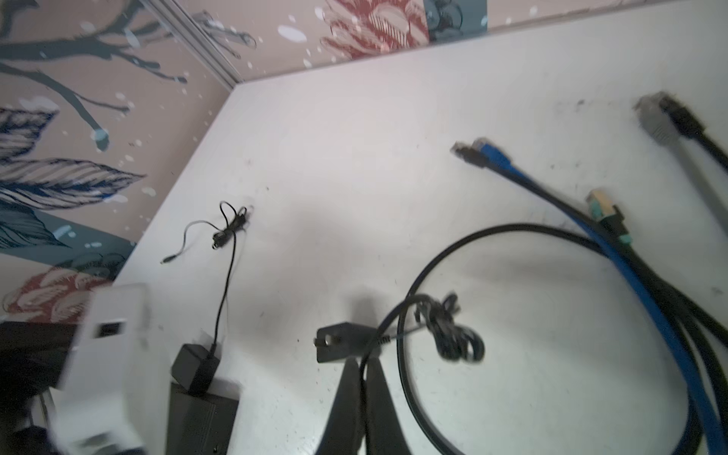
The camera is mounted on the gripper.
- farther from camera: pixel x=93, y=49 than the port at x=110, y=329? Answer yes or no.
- yes
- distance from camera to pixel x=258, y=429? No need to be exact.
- approx. 26 cm
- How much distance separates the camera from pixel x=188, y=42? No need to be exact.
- approx. 61 cm
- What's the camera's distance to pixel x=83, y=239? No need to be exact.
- approx. 53 cm
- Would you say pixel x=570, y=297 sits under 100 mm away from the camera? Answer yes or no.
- no
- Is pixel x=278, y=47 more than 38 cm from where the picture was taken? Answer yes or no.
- yes
